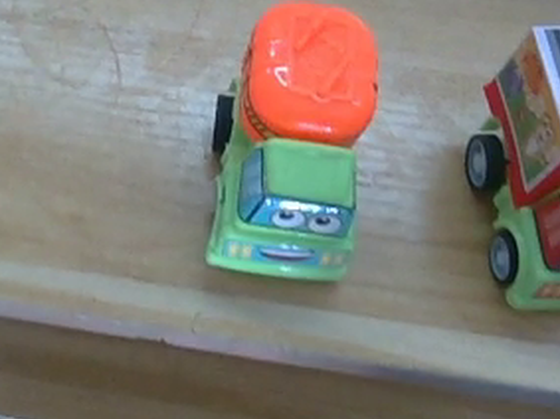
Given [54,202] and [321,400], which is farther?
[321,400]

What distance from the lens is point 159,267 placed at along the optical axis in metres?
0.16

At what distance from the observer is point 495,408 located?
340mm

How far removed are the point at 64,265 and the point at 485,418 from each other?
0.23 meters

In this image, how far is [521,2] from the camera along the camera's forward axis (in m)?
0.21

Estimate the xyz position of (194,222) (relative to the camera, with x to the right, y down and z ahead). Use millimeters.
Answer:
(-19, 3, 170)

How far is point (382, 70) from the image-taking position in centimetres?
19.4

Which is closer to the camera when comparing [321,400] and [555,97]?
[555,97]

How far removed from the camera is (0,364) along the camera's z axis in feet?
1.04

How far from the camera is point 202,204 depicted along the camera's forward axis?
0.17 metres

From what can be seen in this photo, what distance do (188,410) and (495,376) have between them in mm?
183

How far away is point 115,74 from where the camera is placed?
0.18 m

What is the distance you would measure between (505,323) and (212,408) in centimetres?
18.0

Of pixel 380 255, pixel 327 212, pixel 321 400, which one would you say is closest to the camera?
pixel 327 212

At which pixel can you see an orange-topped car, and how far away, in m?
(295, 141), 0.148 m

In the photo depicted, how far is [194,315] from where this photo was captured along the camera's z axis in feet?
0.53

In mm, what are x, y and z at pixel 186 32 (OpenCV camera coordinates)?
(-23, -44, 191)

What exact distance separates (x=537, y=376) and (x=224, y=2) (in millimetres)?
113
